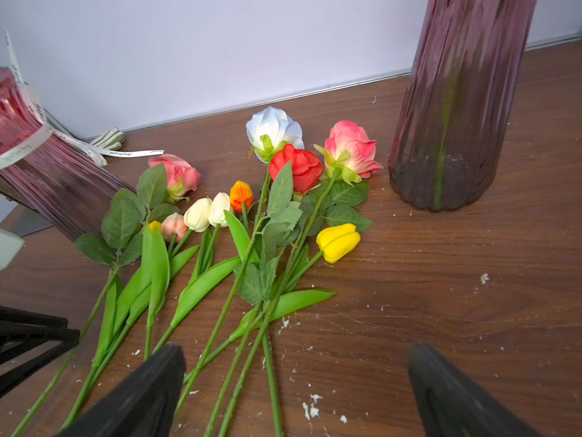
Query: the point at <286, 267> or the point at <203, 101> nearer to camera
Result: the point at <286, 267>
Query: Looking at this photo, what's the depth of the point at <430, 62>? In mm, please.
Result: about 187 millimeters
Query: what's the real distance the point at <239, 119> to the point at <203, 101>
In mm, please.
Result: about 106 millimeters
